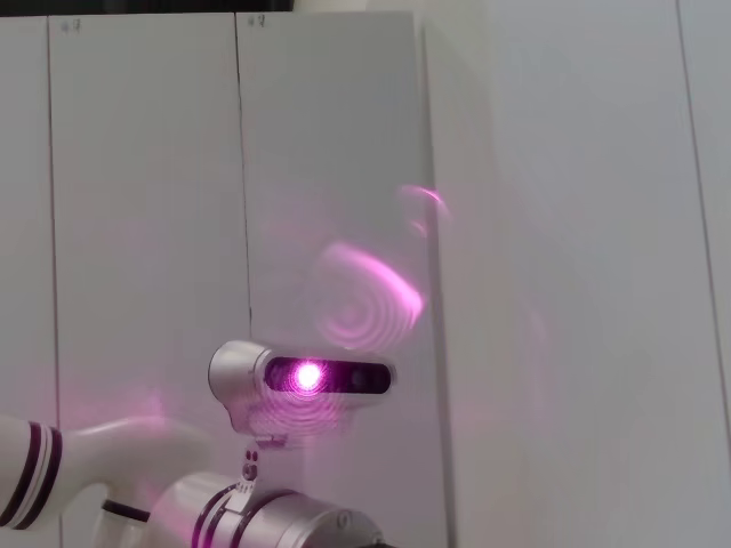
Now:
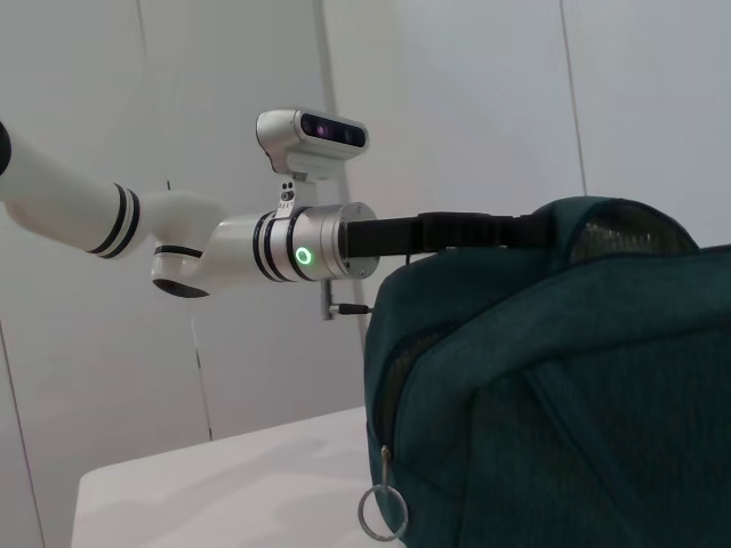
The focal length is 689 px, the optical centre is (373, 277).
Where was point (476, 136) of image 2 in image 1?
[588, 333]
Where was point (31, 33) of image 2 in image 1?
[132, 170]
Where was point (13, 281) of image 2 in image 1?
[78, 423]
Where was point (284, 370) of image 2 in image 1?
out of view
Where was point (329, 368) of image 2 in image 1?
out of view
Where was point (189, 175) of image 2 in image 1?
[272, 321]
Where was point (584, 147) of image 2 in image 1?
out of view
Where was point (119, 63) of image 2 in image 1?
[215, 203]
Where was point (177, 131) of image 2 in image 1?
[266, 275]
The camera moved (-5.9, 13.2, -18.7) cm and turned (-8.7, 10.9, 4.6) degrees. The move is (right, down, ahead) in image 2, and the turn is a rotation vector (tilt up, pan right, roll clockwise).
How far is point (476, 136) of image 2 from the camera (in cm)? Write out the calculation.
In image 1: (588, 333)
Lens distortion: small
Corrected for the turn = (588, 333) rotated by (8.7, -10.9, -4.6) degrees = (450, 216)
Shift in y = 216 − 136 = 80 px
Pixels from centre = 216 − 277 = -61 px
Depth = (focal length × move down − pixels from centre × move ahead) / shift = (689 × 13.2 − (-61) × (-18.7)) / 80 = (9094.8 − 1140.7) / 80 = 7954.1 / 80 = 99.4 cm
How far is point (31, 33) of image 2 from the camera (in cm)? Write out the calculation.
In image 1: (132, 170)
Lens distortion: small
Corrected for the turn = (132, 170) rotated by (8.7, -10.9, -4.6) degrees = (-54, 72)
Shift in x = -54 − 31 = -85 px
Pixels from centre = -54 − 373 = -427 px
Depth = (focal length × move right − pixels from centre × move ahead) / shift = (689 × (-5.9) − (-427) × (-18.7)) / (-85) = (-4065.1 − 7984.9) / (-85) = -12050 / (-85) = 141.8 cm
